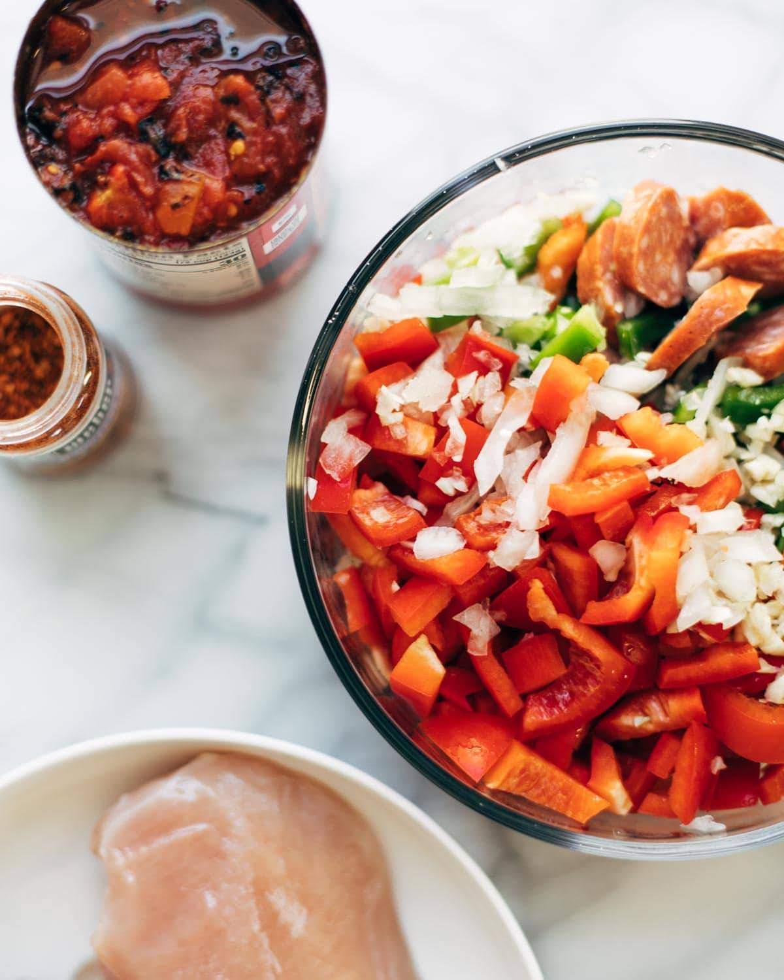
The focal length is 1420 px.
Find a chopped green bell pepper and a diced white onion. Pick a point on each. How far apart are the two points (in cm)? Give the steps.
Chopped green bell pepper: pixel (575, 337), depth ≈ 40.6 cm
Diced white onion: pixel (502, 437), depth ≈ 40.0 cm
Gap across the image ≈ 3.6 cm
Depth gap = 40.6 − 40.0 = 0.6 cm
Distance = √(gap across the image² + depth gap²) = √(3.6² + 0.6²) = 3.6 cm
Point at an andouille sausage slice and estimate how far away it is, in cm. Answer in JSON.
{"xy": [654, 243], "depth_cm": 41.1}
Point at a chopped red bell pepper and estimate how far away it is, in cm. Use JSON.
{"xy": [581, 675], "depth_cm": 40.1}
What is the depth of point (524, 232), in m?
0.427
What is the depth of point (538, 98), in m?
0.467
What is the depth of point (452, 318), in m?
0.415
